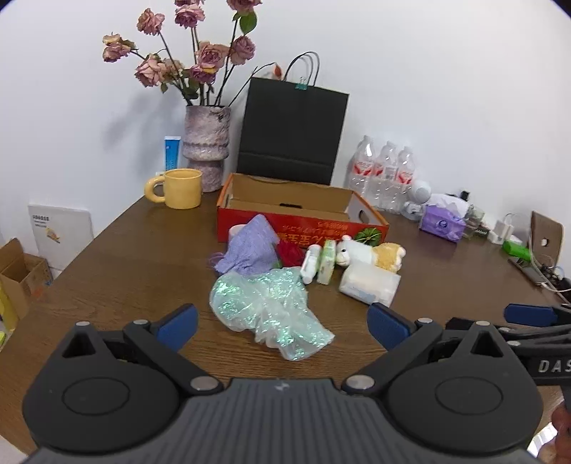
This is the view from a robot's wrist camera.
Find the difference in distance from the camera, the point at (438,56) versus the point at (297,242). Give it in inches. -> 4.4 inches.
Find the difference in distance from the camera, the point at (431,130) versus the point at (207,217). Give it in inches. -> 6.4 inches.
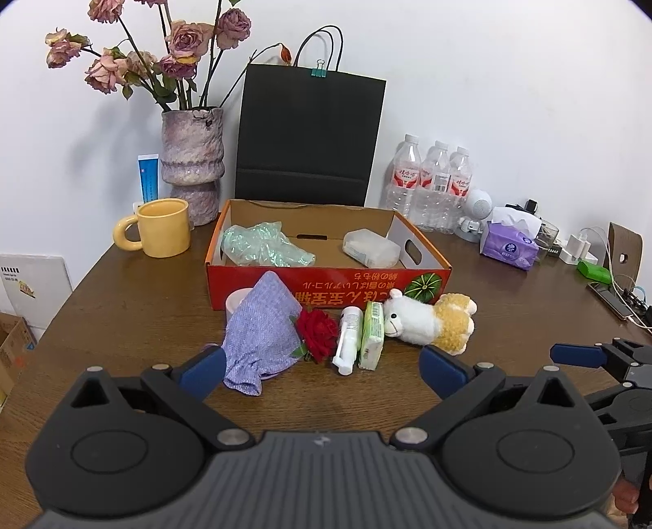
Find the difference in distance from the camera, the point at (183,298) versus the point at (317,355). Give it in inches. -> 3.0 inches.
Find the difference in distance from the camera, the point at (540,60) versus the point at (240,492). Give it in inches. -> 18.9 inches.
